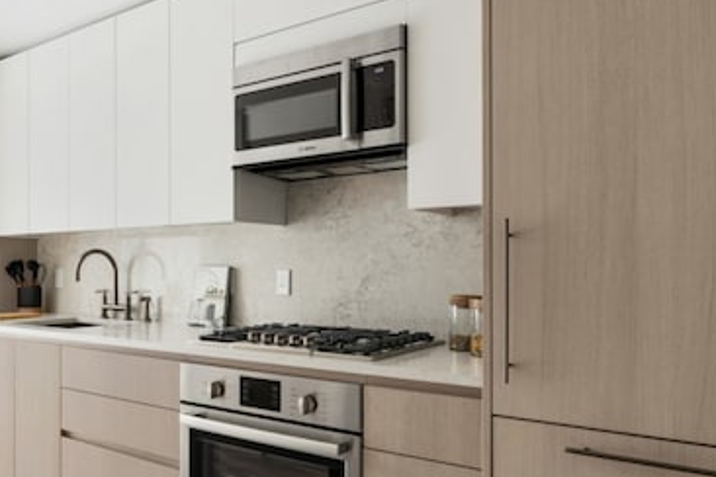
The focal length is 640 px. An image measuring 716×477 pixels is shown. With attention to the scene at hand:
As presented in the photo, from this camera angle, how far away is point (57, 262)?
3736 mm

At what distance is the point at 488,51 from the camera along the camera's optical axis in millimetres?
1492

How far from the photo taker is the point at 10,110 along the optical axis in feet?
11.3

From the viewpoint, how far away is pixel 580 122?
1.38 m

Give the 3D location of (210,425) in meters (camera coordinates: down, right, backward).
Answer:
(0.63, -0.50, -2.12)

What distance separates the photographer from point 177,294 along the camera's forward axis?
3.15 m

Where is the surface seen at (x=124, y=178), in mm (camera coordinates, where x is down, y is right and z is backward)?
(-269, -1066, -2865)

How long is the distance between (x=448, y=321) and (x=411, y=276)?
222 millimetres

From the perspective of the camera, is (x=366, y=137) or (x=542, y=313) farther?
(x=366, y=137)

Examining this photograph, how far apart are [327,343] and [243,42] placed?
4.05ft

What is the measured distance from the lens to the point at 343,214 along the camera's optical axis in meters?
2.61

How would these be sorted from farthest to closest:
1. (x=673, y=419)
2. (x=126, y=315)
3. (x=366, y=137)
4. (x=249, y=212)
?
(x=126, y=315)
(x=249, y=212)
(x=366, y=137)
(x=673, y=419)

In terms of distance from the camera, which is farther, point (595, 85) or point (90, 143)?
point (90, 143)

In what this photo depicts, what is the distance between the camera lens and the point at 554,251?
1396mm

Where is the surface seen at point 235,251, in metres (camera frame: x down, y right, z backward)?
(0.06, -0.57, -2.94)

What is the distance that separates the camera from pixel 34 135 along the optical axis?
3306mm

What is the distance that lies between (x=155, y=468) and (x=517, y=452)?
1.46m

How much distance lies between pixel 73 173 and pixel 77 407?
1.18m

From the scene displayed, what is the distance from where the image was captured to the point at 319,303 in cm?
265

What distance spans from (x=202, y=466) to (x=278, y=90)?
4.47ft

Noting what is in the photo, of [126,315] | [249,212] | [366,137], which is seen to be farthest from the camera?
[126,315]

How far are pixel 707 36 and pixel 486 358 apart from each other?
774 mm
